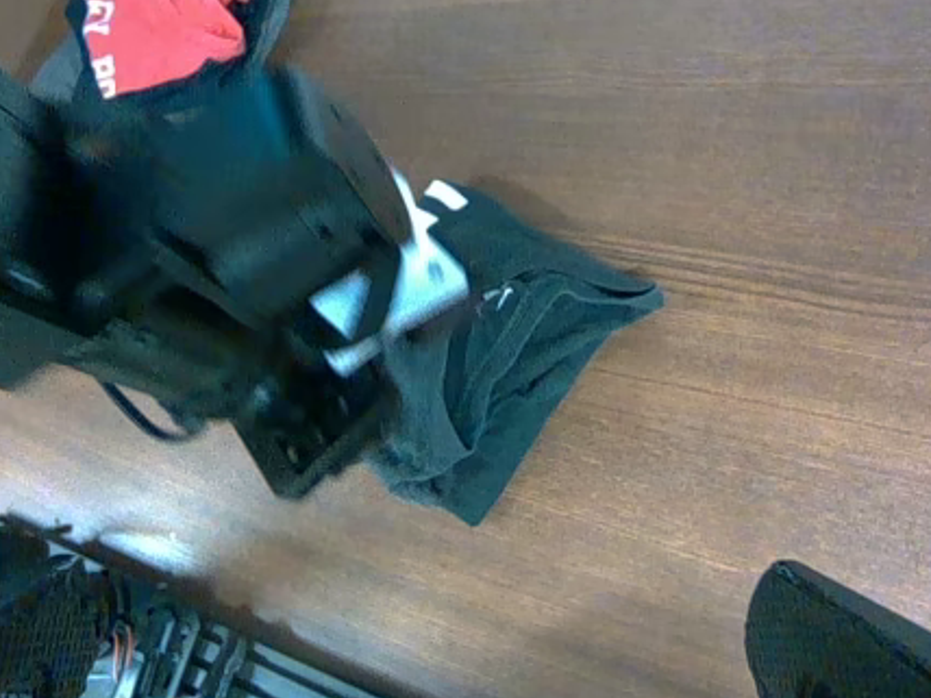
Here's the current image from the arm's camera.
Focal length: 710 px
Question: From the wrist camera view, how far is the dark grey-green cloth garment @ (483, 379) from the fingertips? Roughly is fine.
Answer: ~41 centimeters

